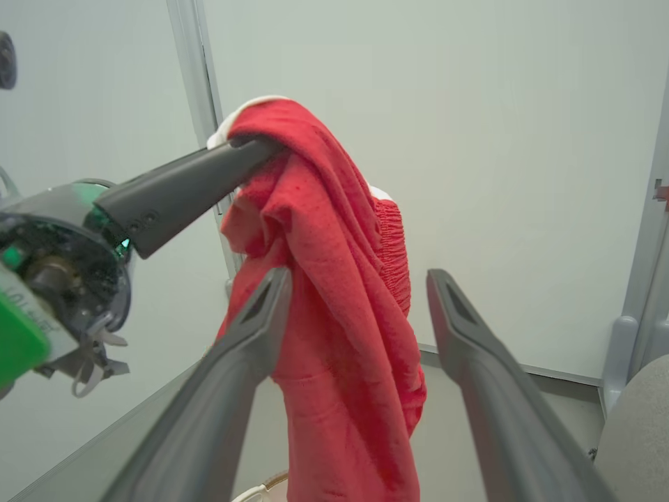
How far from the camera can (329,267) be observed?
137 mm

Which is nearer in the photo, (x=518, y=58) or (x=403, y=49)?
(x=518, y=58)

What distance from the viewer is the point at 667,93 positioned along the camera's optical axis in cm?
50.2

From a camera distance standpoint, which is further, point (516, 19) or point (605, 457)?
point (516, 19)

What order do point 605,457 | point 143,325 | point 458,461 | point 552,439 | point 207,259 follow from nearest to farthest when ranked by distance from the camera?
point 552,439
point 605,457
point 458,461
point 143,325
point 207,259

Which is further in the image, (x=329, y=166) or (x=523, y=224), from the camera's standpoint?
(x=523, y=224)

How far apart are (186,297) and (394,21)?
770mm

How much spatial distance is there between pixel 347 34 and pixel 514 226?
1.717 feet

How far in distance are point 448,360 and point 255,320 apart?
51 mm

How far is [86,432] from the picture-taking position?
699 millimetres

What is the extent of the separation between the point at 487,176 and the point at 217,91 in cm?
70.1

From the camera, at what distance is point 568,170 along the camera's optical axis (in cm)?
60.0

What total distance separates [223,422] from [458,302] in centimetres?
6.5

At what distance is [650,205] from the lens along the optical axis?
0.56m

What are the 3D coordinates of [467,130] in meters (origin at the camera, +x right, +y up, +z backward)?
(0.260, 0.236, -0.659)

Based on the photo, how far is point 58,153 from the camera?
0.60 meters

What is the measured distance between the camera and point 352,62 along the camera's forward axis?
719 mm

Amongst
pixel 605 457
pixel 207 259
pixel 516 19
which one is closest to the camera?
pixel 605 457

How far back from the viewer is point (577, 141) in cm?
58.0

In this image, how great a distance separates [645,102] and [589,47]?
12.6 centimetres

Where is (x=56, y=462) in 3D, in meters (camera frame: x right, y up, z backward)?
(-0.542, -0.413, -0.662)

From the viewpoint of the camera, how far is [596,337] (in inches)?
26.05

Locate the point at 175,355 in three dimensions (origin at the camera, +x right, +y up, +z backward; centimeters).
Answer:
(-39.0, -25.9, -85.2)
